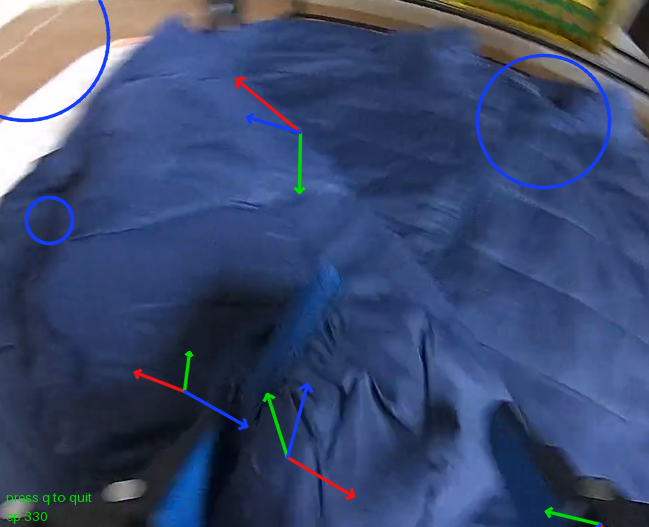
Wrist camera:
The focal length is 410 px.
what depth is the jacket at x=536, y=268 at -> 18.9 centimetres
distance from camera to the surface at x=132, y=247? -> 20.1 centimetres
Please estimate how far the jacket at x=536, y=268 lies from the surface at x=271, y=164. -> 14.8 centimetres
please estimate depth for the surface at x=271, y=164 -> 21.5 centimetres
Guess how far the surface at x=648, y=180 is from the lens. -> 22.9 centimetres
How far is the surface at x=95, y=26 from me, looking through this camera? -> 115.6 centimetres
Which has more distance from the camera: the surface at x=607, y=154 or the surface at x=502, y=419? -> The surface at x=607, y=154
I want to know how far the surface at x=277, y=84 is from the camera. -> 28.6 centimetres
